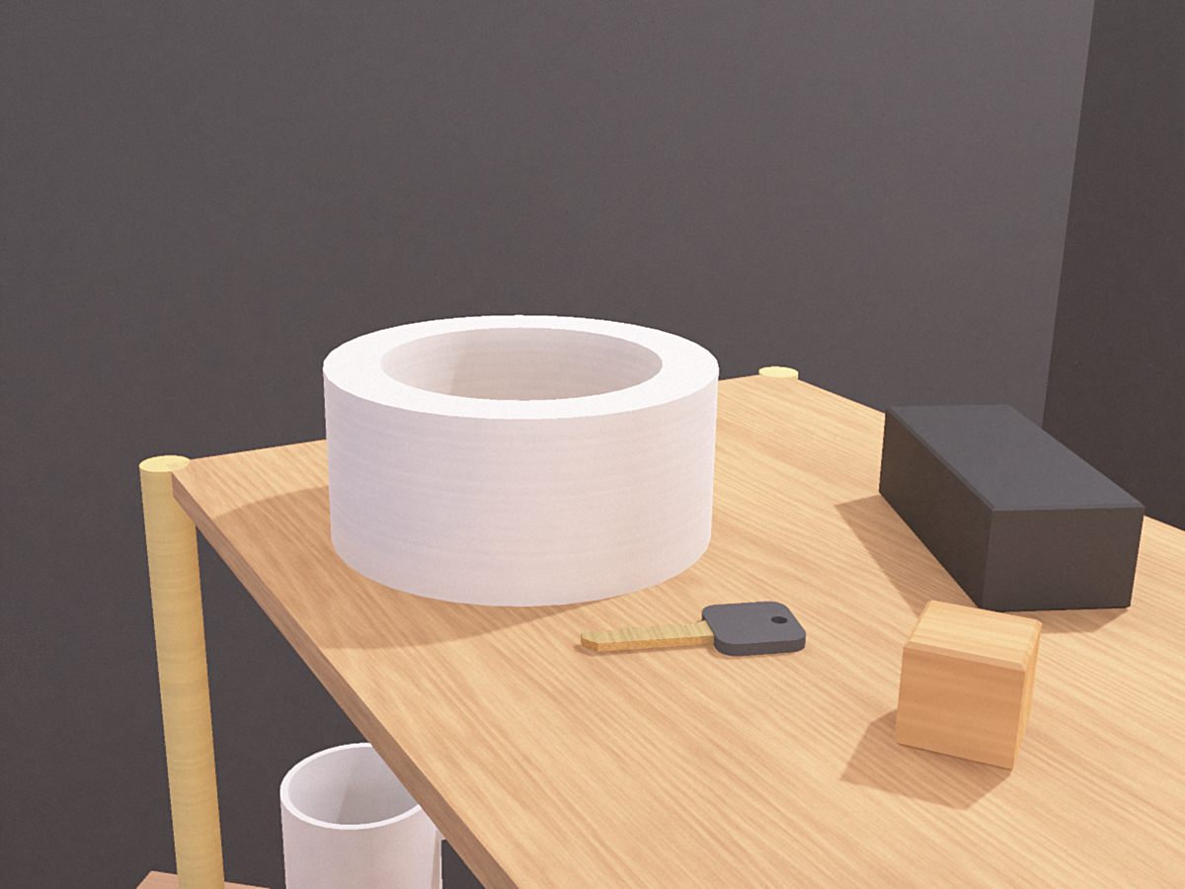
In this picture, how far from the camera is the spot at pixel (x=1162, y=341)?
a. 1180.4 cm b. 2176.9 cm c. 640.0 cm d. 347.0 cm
d

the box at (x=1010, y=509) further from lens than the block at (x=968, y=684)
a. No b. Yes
b

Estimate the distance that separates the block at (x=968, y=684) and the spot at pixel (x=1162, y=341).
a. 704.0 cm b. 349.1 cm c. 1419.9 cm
b

